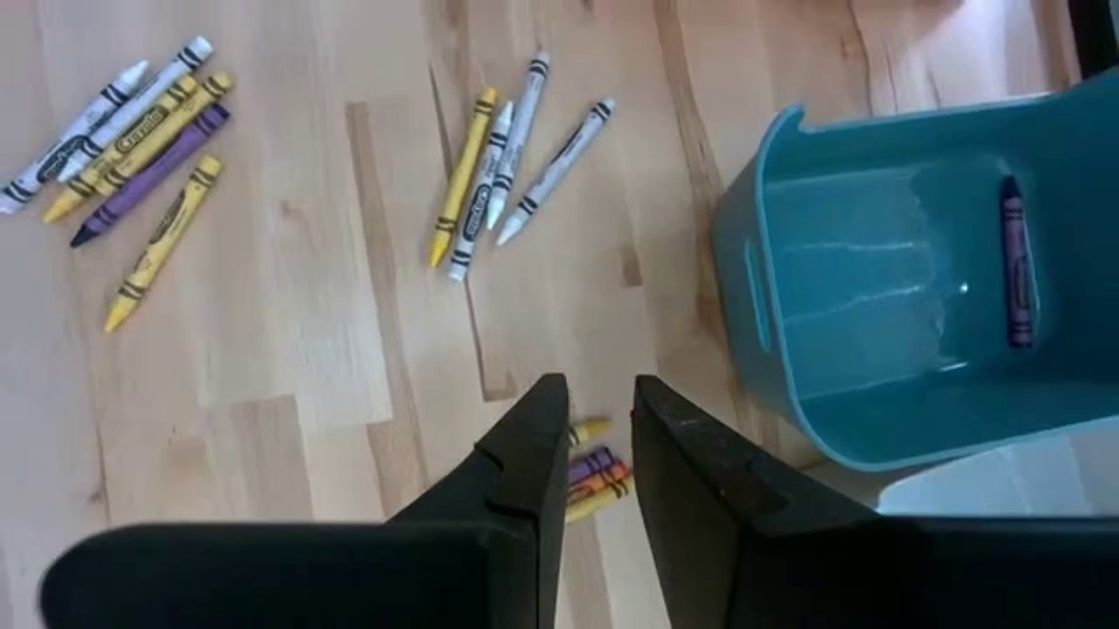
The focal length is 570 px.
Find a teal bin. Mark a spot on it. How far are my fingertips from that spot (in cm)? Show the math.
Where the fingertips would meet: pixel (612, 407), depth ≈ 10.9 cm
Teal bin: pixel (789, 385), depth ≈ 21.3 cm
Ahead = object depth − fingertip depth = 21.3 − 10.9 = 10.4 cm
Right of the fingertips ≈ 7.7 cm
Down from the fingertips ≈ 1.0 cm
Distance = √(ahead² + right² + down²) = √(10.4² + 7.7² + 1.0²) = 13.0 cm
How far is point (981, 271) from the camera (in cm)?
30.3
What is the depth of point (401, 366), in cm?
27.4
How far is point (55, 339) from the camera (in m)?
0.257
